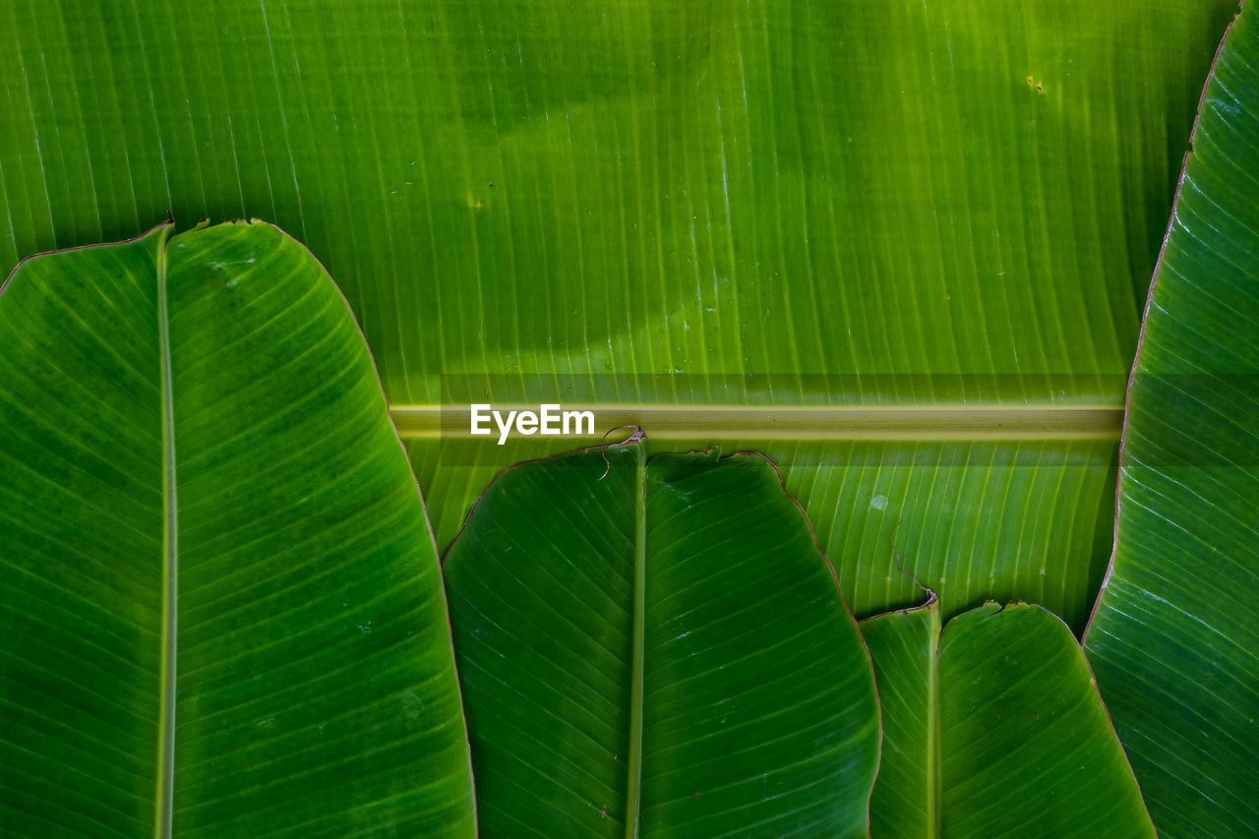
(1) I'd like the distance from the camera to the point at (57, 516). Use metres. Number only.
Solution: 0.511
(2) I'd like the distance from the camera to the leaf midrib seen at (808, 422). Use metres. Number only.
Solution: 0.629
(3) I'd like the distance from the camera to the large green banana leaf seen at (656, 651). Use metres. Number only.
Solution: 0.573
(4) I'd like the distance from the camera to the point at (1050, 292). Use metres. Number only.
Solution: 0.635
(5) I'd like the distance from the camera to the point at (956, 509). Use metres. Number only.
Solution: 0.643
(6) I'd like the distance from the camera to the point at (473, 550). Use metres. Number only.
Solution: 0.578
